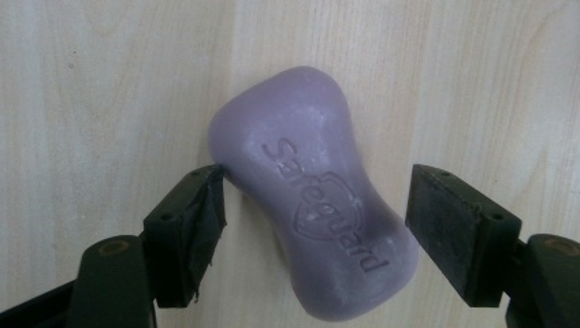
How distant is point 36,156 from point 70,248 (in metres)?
0.040

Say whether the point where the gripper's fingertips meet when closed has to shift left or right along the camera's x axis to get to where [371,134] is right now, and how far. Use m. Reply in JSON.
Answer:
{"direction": "right", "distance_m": 0.028}

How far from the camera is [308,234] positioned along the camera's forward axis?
0.107 meters

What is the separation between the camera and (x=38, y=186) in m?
0.118

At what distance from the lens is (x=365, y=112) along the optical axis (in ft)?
0.435

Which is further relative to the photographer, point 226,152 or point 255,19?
point 255,19

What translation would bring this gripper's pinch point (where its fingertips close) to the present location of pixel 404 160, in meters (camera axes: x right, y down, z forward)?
(0.045, -0.008, 0.026)

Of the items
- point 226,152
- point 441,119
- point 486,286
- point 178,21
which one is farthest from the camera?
point 441,119

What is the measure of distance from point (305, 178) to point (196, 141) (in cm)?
5.0

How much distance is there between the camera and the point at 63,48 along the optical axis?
11.1 cm

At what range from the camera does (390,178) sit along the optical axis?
13.9cm

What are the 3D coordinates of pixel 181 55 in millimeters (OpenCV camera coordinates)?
(-43, -43, 118)

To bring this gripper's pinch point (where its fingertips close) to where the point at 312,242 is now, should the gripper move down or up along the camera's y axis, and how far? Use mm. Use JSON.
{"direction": "down", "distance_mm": 22}

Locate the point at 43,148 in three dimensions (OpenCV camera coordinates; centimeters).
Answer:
(-9.7, -0.6, 11.6)

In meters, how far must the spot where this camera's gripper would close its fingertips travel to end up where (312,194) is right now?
0.008

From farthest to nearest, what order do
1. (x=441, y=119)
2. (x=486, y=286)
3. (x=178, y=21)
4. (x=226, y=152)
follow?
(x=441, y=119) → (x=178, y=21) → (x=226, y=152) → (x=486, y=286)

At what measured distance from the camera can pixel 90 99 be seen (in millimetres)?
115

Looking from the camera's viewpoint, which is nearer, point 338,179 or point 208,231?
point 208,231

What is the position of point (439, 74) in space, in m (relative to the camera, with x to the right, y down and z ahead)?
(0.068, -0.041, 0.135)

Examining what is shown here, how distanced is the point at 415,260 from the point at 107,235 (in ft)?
0.396

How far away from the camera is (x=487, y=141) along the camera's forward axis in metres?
0.143

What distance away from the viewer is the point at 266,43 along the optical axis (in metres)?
0.122

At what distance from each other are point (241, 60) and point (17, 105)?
0.087 meters

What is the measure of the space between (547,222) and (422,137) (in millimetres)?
89

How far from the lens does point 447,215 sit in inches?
3.09

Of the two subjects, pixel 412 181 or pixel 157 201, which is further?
pixel 157 201

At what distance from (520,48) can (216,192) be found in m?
0.153
